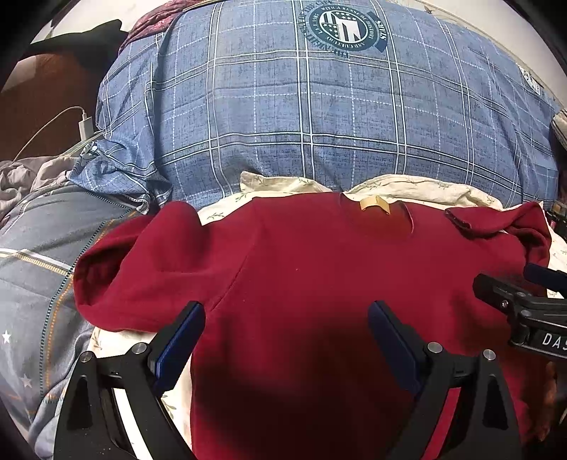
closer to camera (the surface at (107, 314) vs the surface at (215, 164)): The surface at (107, 314).
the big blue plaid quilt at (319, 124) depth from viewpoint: 30.2 centimetres.
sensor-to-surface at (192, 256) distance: 19.7 centimetres.
